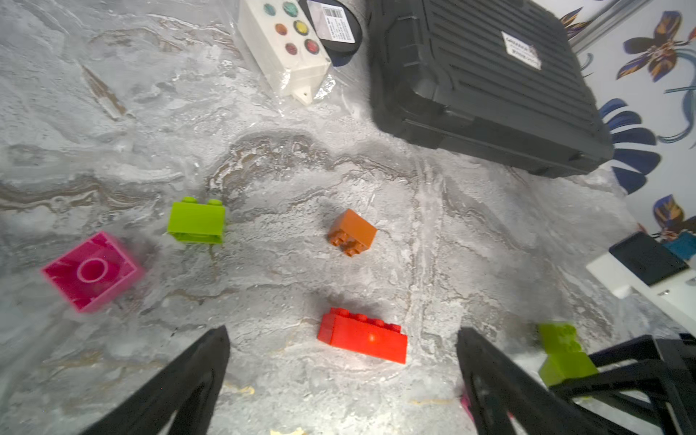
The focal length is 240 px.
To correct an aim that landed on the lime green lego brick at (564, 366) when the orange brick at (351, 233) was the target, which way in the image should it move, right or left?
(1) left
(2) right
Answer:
(1)
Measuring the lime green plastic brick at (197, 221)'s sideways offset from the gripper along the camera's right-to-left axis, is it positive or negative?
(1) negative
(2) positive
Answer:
(2)
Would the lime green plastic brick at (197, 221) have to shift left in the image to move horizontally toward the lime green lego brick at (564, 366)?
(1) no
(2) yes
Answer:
(1)
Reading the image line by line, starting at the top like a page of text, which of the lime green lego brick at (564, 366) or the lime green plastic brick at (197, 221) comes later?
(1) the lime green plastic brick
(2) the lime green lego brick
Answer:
(2)
